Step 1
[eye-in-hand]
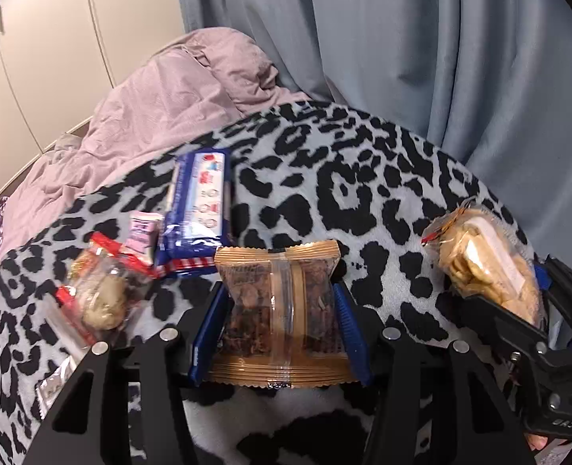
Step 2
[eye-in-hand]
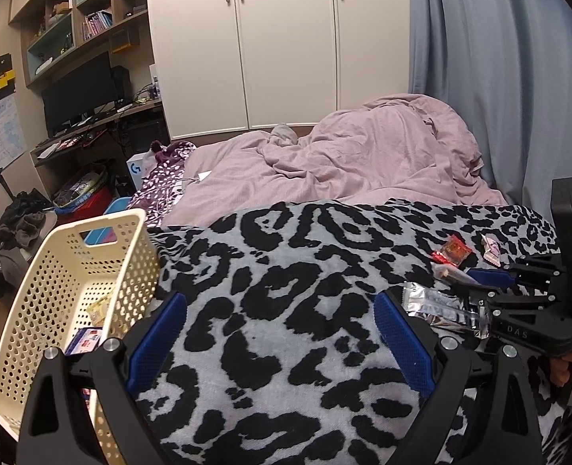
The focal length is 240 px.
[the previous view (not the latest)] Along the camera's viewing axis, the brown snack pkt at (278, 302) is 99 mm out.
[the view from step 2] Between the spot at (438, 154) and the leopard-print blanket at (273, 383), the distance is 809 mm.
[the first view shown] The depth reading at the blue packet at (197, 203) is 155 mm.
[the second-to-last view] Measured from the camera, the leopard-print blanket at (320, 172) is 203 mm away.
